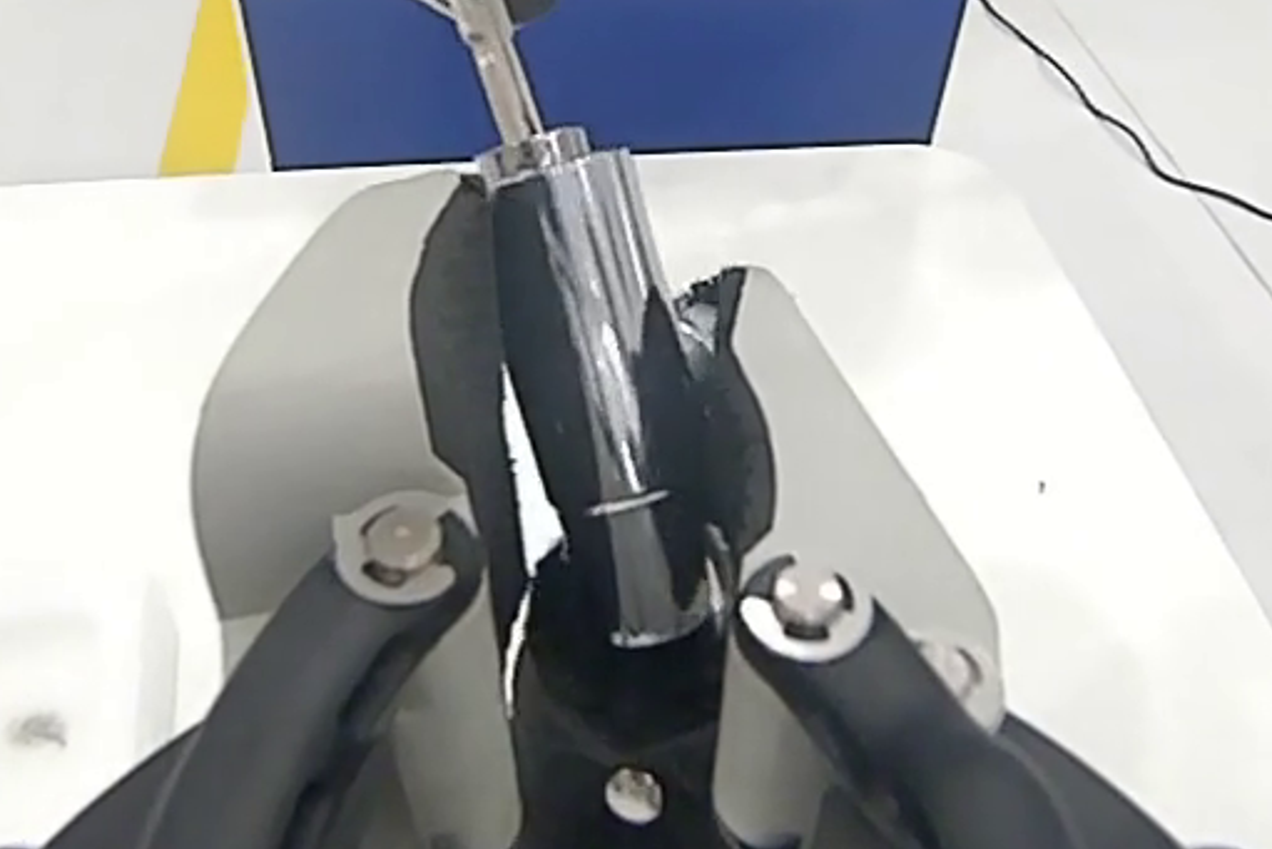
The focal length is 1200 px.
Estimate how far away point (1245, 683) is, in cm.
42.2
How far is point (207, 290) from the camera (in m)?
0.544
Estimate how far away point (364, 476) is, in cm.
9.5
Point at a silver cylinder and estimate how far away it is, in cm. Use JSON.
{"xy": [593, 349], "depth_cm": 11.4}
